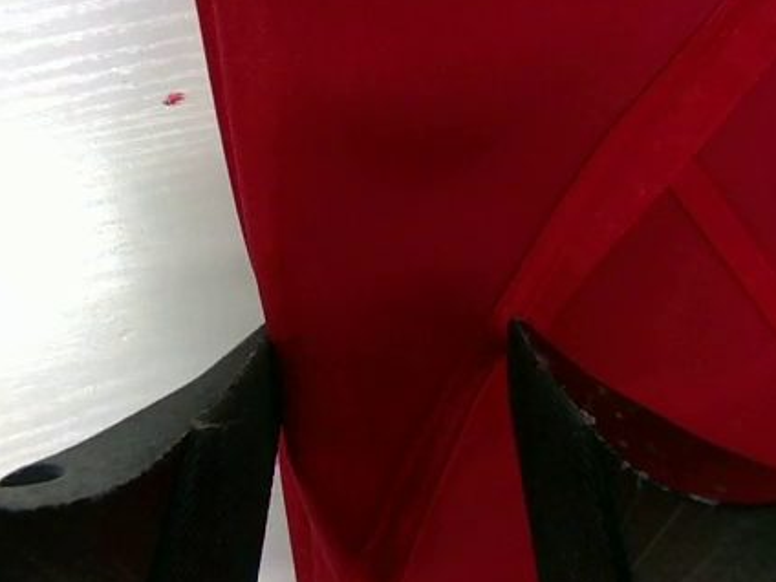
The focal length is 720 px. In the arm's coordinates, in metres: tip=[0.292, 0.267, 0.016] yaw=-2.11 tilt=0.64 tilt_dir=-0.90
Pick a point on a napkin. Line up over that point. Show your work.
Napkin: pixel (425, 77)
Spot straight below the gripper: (389, 340)
Gap right in the image ≈ 0.006 m
Gap up in the image ≈ 0.054 m
Image right, in the arm's axes = (cos(yaw), sin(yaw)) = (cos(-2.11), sin(-2.11)) = (-0.513, -0.858)
Image up, in the arm's axes = (-sin(yaw), cos(yaw)) = (0.858, -0.513)
Move = gap right · image right + gap up · image up = 0.006 · (-0.513, -0.858) + 0.054 · (0.858, -0.513) = (0.043, -0.033) m
Goal = tip + move = (0.292, 0.267) + (0.043, -0.033) = (0.335, 0.234) m
Length of the move = √(0.043² + (-0.033)²) = 0.054 m
Lined up to begin with (within 0.02 m)? 0.054 ≥ 0.02, so no
